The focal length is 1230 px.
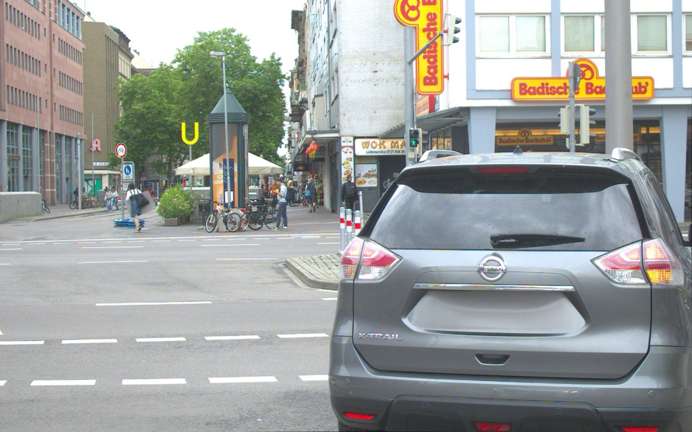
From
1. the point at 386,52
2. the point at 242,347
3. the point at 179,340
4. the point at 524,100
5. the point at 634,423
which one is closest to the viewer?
the point at 634,423

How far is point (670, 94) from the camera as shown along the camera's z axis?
38.8m

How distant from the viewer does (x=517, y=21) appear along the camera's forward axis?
127 feet

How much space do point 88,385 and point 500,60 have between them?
30.5m

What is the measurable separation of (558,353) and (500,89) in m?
33.8

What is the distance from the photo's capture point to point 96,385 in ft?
31.1

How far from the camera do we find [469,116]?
40066 mm

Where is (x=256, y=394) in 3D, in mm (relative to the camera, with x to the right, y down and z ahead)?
(-645, 1340, 9086)

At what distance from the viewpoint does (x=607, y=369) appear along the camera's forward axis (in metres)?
5.25

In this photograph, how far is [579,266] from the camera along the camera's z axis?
5.29m

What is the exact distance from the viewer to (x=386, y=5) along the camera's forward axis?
52.7 m

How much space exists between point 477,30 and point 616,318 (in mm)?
33896

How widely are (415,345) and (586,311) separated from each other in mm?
771

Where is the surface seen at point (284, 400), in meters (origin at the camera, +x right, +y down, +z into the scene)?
(-0.43, 1.35, 8.91)

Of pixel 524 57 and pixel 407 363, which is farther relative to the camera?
pixel 524 57

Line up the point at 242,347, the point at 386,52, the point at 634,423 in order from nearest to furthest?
the point at 634,423, the point at 242,347, the point at 386,52

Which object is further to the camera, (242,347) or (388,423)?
(242,347)

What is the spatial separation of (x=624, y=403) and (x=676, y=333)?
0.38 m

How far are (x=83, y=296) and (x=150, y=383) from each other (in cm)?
841

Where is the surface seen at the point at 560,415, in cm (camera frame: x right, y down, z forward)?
(92, 86, 526)

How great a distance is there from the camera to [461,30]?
4036 centimetres

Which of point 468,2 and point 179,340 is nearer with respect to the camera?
point 179,340

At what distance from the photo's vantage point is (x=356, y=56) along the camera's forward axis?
52679mm
